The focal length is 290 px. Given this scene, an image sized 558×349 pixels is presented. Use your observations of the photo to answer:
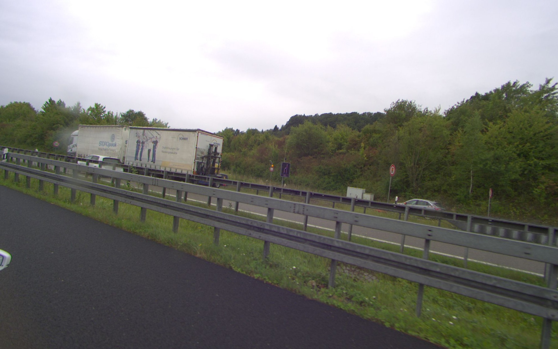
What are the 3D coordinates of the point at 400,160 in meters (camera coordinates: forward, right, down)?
(36.76, 15.42, -2.68)

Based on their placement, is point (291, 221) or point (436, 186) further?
point (436, 186)

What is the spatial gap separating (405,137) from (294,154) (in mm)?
26731

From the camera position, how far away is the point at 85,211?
770 centimetres

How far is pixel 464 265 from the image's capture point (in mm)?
6280

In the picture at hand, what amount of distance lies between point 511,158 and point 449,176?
665cm

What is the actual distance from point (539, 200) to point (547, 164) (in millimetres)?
3621

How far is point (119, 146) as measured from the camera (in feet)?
79.6

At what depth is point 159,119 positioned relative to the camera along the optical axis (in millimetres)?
45401

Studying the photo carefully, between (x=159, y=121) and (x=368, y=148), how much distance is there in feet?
109

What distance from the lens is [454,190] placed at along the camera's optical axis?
3118 centimetres

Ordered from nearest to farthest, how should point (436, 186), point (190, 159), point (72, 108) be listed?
1. point (190, 159)
2. point (436, 186)
3. point (72, 108)

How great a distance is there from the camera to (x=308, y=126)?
57.3m

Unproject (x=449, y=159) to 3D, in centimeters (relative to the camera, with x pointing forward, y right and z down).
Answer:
(3512, 2070, -271)

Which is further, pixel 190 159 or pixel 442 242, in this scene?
pixel 190 159

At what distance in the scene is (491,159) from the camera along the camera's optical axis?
26.7 meters

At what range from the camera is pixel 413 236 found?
397 centimetres

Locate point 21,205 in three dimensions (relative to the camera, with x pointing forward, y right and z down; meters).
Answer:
(7.62, -6.87, 0.58)

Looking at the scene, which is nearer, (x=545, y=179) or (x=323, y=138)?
(x=545, y=179)

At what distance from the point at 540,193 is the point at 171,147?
31.0m

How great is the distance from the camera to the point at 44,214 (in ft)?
22.4

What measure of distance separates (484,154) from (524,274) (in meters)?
26.4

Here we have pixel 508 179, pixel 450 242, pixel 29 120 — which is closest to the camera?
pixel 450 242
